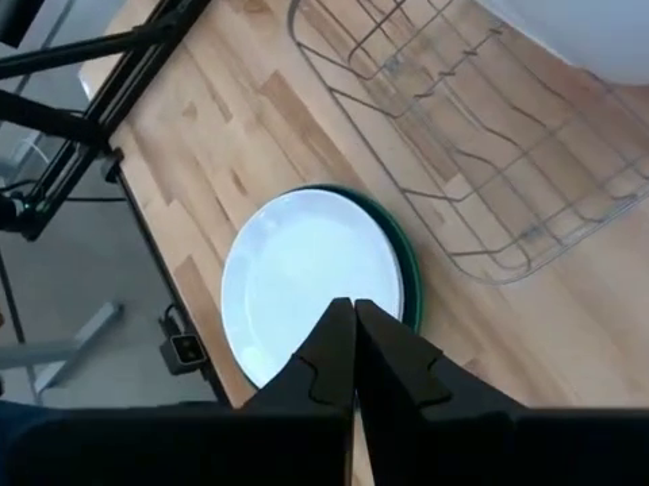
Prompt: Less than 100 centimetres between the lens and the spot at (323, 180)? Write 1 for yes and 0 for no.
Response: 1

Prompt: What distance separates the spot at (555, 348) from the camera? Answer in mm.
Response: 394

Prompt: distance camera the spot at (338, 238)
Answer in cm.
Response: 48

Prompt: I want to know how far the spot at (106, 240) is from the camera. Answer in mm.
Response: 1977

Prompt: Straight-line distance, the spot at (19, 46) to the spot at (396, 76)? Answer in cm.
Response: 85

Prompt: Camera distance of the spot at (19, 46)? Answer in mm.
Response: 887

